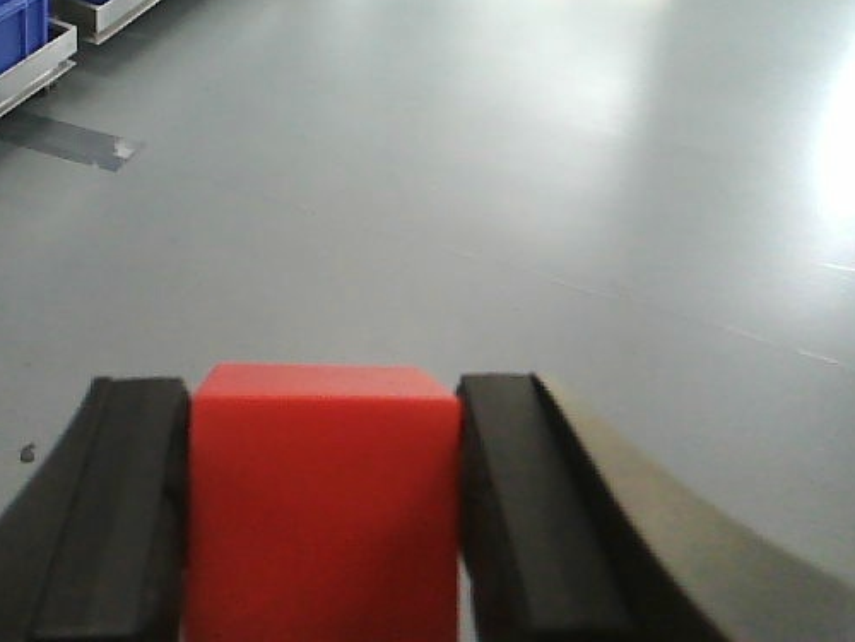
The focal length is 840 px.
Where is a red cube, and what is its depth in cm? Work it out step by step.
Location: (324, 466)
Edge pixels: (191, 502), (456, 505)
Apparent span = sqrt((456 - 191)**2 + (505 - 502)**2) = 265 px
Physical span ~ 3.3 cm
Depth = focal length * physical span / apparent span = 840 * 3.3 / 265 = 10.5 cm
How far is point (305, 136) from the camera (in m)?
2.09
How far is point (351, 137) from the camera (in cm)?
208.8
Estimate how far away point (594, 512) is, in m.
0.09
